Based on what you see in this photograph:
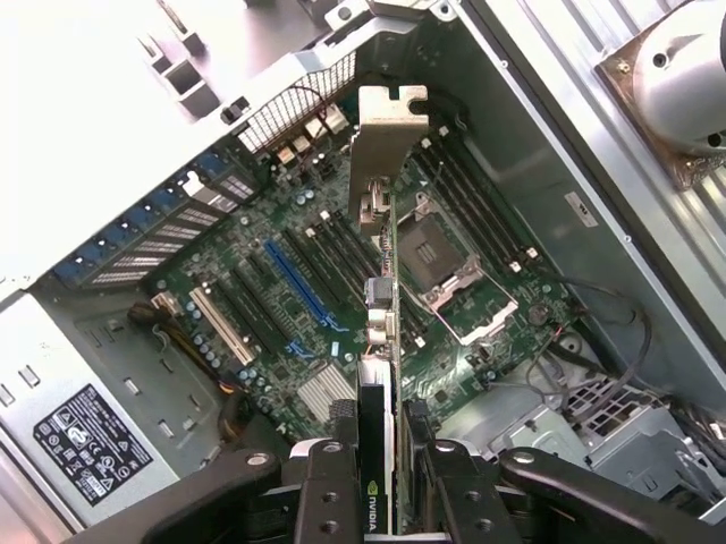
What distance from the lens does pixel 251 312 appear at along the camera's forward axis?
16.81 inches

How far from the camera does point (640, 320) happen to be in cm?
34.6

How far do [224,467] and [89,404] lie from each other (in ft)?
0.766

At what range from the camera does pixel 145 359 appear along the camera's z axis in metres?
0.349

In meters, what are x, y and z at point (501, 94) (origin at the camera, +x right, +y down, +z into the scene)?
(0.095, -0.125, 0.302)

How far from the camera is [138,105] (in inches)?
17.23

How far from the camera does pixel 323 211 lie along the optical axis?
0.410 metres

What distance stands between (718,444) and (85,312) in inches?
19.14

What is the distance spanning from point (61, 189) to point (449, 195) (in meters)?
0.379

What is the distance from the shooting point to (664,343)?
33.7 cm

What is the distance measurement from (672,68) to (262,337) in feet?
1.513

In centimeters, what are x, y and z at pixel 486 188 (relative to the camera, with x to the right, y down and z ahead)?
(12.0, -8.6, 43.2)

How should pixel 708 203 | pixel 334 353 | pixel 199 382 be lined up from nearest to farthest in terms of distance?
pixel 199 382, pixel 334 353, pixel 708 203

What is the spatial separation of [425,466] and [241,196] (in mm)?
334

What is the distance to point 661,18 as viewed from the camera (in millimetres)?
452

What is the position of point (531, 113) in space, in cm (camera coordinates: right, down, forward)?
(10.8, -10.5, 28.4)

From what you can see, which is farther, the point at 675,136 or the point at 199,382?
the point at 675,136

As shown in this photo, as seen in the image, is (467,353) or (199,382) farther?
(467,353)

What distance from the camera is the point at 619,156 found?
1.511 feet

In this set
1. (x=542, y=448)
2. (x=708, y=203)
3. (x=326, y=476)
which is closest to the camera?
(x=326, y=476)

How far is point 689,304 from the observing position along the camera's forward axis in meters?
0.291

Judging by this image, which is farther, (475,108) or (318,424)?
(318,424)

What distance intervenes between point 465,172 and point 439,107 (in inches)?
2.62
